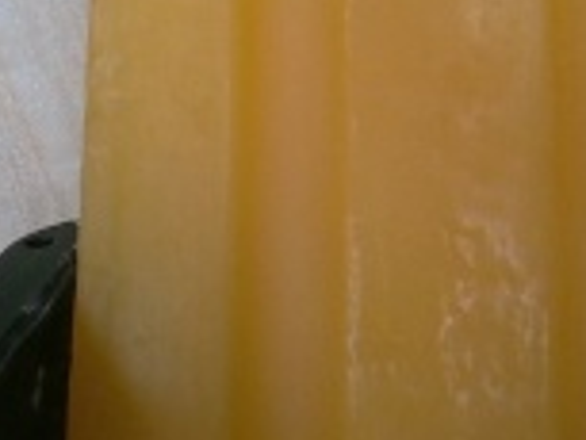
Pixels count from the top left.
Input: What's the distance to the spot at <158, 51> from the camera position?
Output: 8.0 cm
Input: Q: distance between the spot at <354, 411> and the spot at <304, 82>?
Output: 3.1 cm
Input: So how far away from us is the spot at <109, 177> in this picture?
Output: 8.0 cm
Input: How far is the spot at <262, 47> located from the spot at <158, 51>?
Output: 1.0 cm
